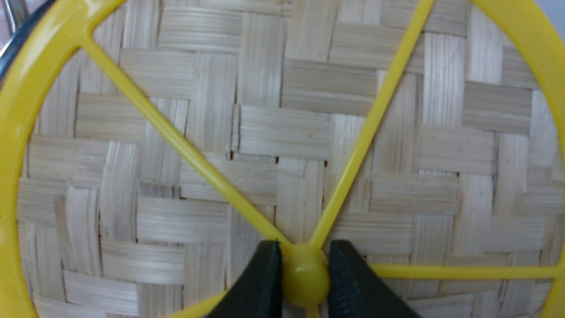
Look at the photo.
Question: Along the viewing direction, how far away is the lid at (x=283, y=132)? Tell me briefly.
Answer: The camera is 111 mm from the lid at (x=283, y=132).

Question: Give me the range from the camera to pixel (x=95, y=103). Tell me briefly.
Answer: About 111 mm from the camera.

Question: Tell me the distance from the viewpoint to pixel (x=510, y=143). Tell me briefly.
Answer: Maybe 114 mm.

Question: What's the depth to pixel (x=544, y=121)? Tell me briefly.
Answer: It's about 115 mm away.

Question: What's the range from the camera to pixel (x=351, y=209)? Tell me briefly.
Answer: Maybe 113 mm.

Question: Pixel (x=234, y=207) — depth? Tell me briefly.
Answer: It's 111 mm away.

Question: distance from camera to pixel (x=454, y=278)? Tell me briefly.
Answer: Pixel (x=454, y=278) sits about 117 mm away.

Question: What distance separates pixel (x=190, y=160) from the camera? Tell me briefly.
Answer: The depth is 109 mm.

